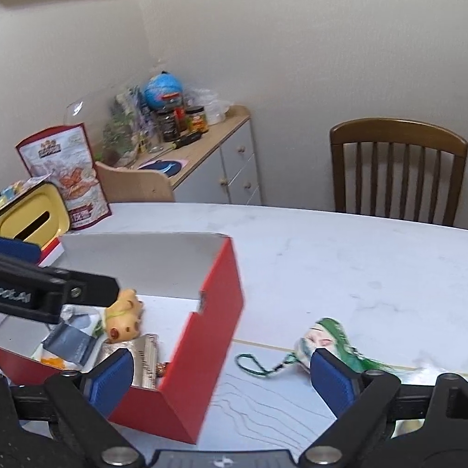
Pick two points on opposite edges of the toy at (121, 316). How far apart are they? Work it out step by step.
Real size ≈ 4.6 cm
Edge pixels: (104, 316), (140, 316)
Size in pixels = 140 - 104 = 36 px
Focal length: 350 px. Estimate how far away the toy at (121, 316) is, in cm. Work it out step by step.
Distance from the camera = focal length * real size / size in pixels = 350 * 4.6 / 36 = 44.7 cm
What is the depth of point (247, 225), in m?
0.60
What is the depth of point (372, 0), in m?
0.73
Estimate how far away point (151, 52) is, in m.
1.09
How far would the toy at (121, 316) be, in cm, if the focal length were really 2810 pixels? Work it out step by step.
Distance from the camera = focal length * real size / size in pixels = 2810 * 4.6 / 36 = 359.1 cm
